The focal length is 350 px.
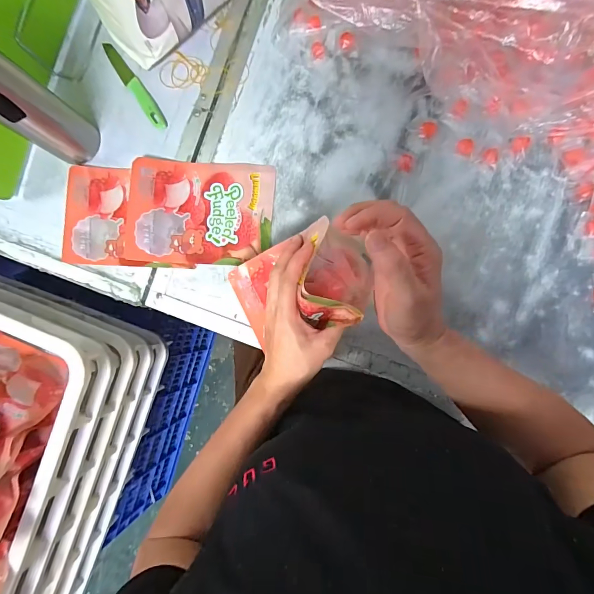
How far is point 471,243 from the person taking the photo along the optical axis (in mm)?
489

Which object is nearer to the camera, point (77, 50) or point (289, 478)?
point (289, 478)

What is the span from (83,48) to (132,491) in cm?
100.7

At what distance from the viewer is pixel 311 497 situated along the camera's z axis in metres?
0.25

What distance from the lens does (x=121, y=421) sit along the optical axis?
64.6cm

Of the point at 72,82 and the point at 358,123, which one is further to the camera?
the point at 72,82

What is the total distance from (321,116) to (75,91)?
1.378ft

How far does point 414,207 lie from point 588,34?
27.6 cm

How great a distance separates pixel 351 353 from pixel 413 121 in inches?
13.71

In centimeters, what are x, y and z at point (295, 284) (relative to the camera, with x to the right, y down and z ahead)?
(-0.1, -1.3, 35.7)

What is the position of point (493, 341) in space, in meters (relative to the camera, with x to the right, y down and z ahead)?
(0.267, 0.060, 0.479)

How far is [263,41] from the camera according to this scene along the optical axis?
0.55 m

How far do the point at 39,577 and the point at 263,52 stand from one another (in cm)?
88.9

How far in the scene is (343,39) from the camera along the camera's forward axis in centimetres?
52.3

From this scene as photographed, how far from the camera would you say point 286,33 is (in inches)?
21.37

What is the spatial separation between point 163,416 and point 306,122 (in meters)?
0.86

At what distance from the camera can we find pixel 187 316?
54.9cm

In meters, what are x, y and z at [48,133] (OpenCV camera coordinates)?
(-0.357, -0.235, 0.506)

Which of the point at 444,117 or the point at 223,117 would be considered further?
the point at 223,117

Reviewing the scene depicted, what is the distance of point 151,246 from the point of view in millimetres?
544

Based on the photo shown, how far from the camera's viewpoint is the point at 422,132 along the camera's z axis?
0.50 metres

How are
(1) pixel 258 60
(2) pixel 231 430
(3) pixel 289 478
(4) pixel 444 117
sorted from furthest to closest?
(1) pixel 258 60 > (4) pixel 444 117 > (2) pixel 231 430 > (3) pixel 289 478

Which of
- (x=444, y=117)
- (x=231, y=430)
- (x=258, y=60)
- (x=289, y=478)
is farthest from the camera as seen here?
(x=258, y=60)
